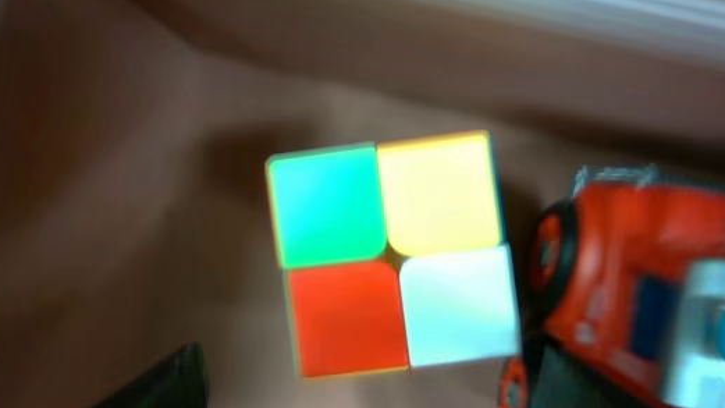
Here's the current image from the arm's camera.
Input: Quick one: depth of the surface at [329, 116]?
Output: 15.3 centimetres, roughly.
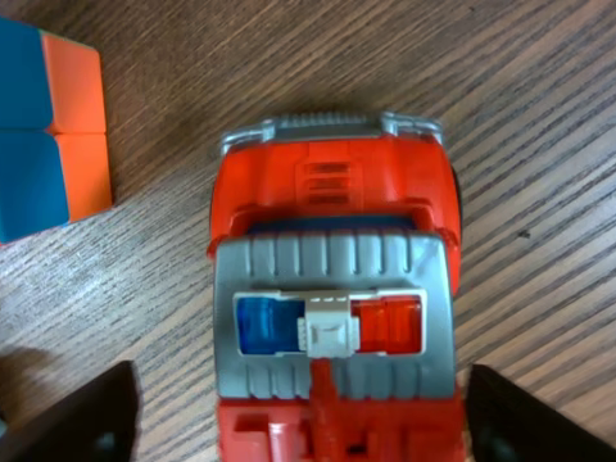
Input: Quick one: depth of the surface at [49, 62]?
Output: 10.4 centimetres, roughly.
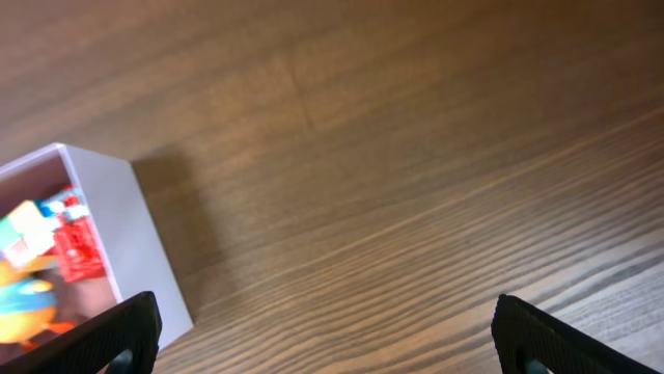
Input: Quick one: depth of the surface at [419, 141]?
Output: 35.4 centimetres, roughly.
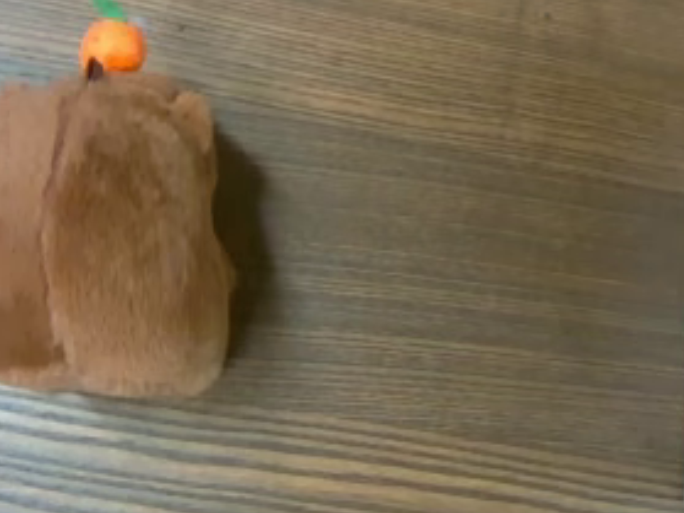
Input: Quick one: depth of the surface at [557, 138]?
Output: 34.1 centimetres, roughly.
